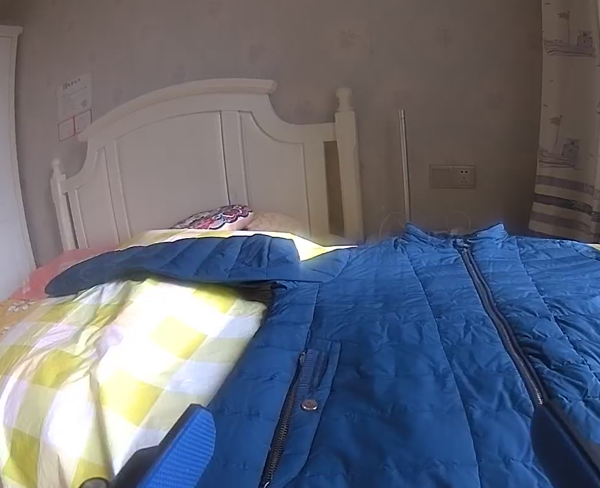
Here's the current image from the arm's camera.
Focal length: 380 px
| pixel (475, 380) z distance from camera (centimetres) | 25.6 |
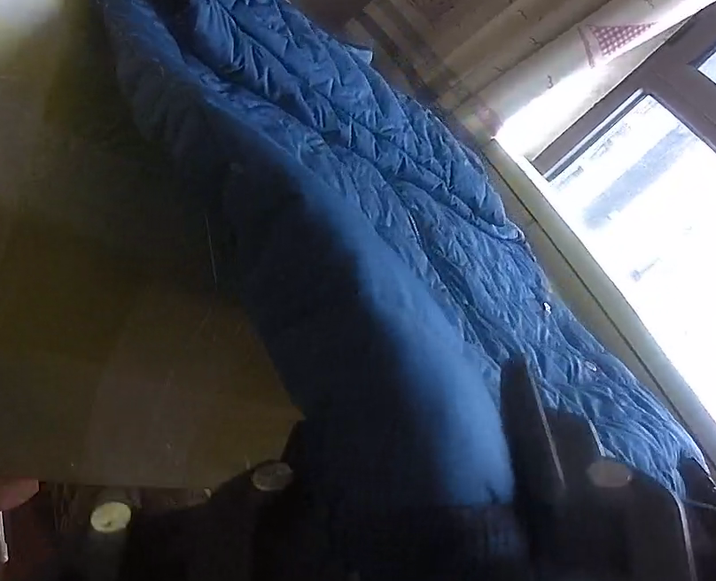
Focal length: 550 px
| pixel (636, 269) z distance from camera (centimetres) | 117.4 |
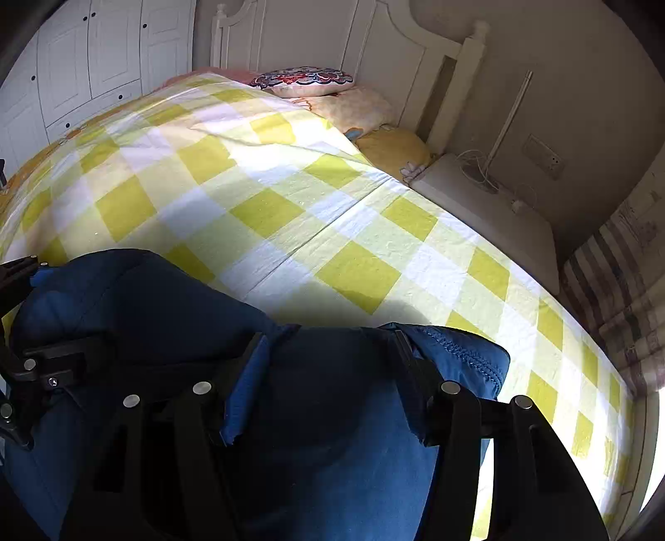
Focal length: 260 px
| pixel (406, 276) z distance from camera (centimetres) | 22.6 |
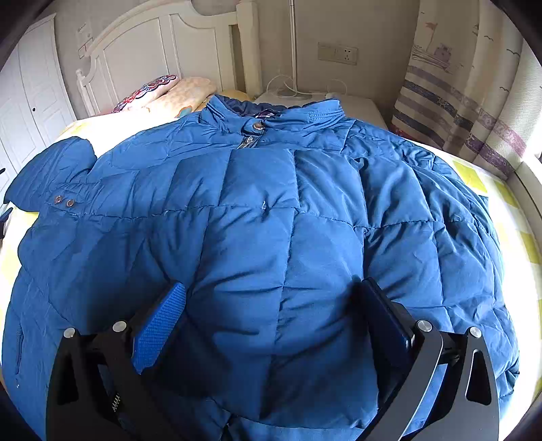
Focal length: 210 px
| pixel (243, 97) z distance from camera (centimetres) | 80.1 |
